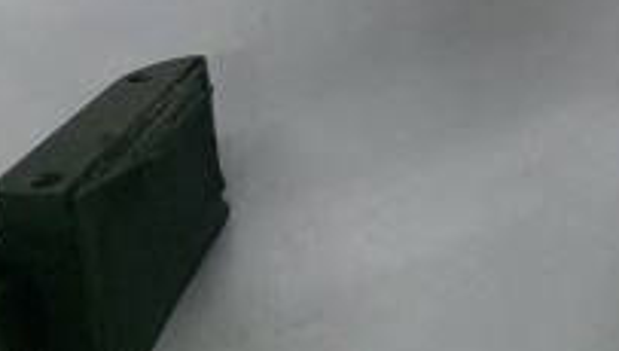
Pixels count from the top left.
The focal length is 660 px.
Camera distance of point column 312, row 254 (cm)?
Point column 312, row 254 sits about 10 centimeters away.

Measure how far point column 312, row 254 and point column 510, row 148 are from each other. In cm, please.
Best guess: 4 centimeters.

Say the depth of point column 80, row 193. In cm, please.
I'd say 7 centimeters.

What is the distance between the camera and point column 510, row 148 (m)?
0.10 meters from the camera.

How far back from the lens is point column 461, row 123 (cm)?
Roughly 11 centimeters from the viewpoint.

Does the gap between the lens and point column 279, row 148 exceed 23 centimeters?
no

